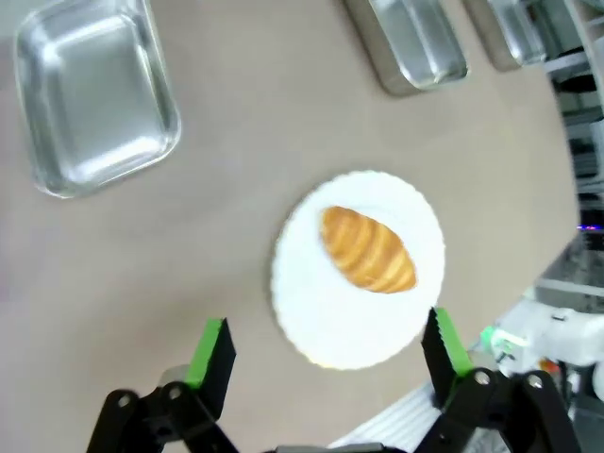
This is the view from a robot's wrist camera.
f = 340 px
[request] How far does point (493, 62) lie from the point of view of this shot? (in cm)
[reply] approximately 46.6 centimetres
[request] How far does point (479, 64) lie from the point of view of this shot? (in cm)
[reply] approximately 45.6 centimetres
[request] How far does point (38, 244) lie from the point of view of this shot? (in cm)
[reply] approximately 25.2 centimetres
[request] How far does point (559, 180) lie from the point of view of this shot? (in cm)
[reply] approximately 56.3 centimetres
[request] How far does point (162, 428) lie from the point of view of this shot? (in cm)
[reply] approximately 8.8 centimetres
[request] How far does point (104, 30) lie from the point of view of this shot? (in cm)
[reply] approximately 25.9 centimetres
